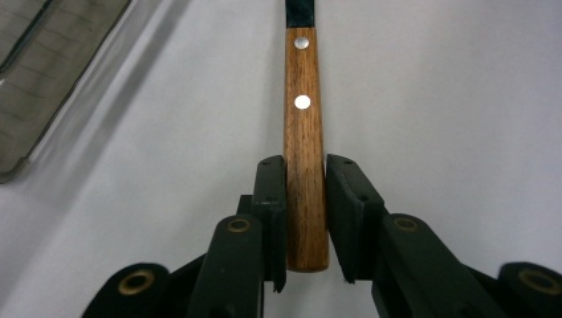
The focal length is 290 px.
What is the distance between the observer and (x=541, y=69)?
137 mm

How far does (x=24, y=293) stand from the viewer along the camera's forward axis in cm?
11.0

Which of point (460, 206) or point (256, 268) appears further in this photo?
point (460, 206)

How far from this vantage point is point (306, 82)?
0.100 m

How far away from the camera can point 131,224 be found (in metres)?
0.116

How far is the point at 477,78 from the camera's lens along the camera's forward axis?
0.442 feet

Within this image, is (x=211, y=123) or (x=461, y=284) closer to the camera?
(x=461, y=284)

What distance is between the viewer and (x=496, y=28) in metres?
0.141

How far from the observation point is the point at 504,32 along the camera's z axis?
0.141 meters

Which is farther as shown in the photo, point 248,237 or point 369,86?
point 369,86

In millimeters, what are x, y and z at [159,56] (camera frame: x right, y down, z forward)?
(-56, -48, 133)

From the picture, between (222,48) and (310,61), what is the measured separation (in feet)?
0.171

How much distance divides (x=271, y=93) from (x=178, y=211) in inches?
2.55

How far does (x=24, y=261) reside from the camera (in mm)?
112

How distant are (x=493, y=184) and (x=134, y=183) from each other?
6.05 inches

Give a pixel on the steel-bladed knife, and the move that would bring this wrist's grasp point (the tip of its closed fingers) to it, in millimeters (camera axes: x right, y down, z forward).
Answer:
(304, 133), offset (-2, -16, -21)

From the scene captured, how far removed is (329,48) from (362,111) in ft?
0.114

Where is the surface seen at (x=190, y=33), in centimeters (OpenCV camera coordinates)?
(-4.3, -6.0, 13.6)
